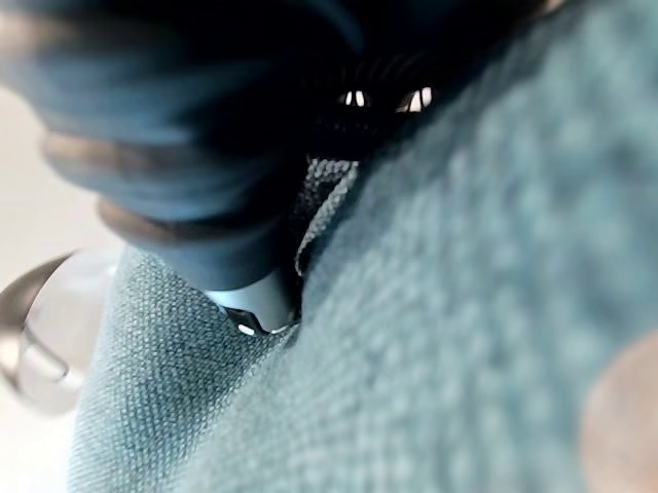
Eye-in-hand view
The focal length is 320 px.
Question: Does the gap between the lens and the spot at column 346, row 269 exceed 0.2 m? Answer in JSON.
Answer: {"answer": false}

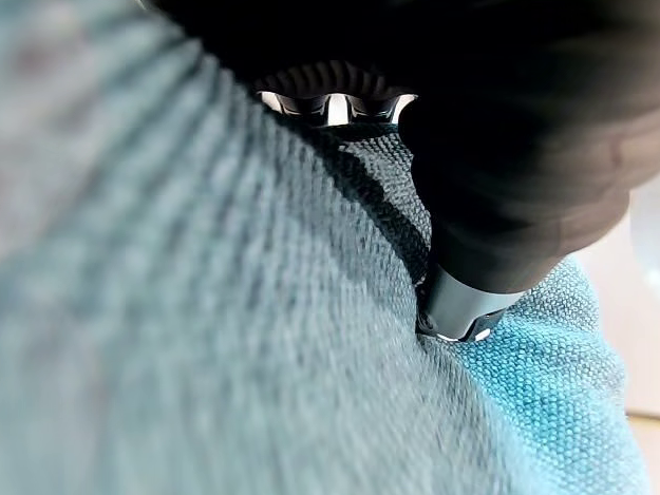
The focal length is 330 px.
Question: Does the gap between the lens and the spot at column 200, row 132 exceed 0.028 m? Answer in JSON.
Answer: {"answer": true}

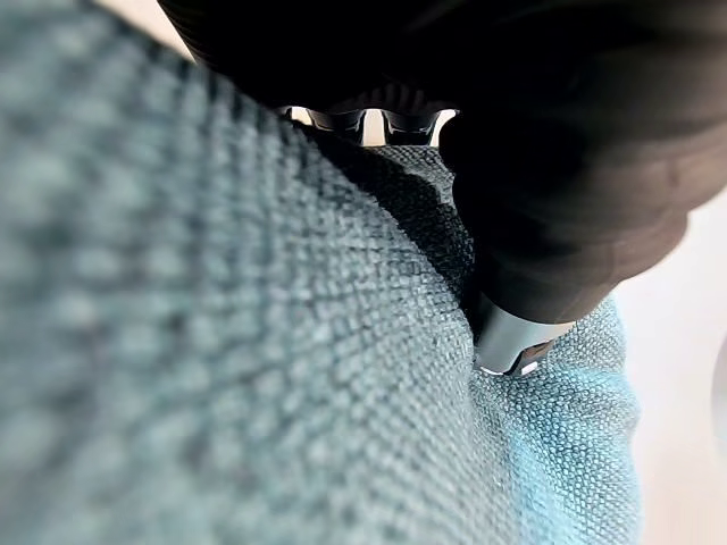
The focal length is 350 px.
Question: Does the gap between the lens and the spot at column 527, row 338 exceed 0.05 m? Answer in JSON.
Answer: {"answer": true}

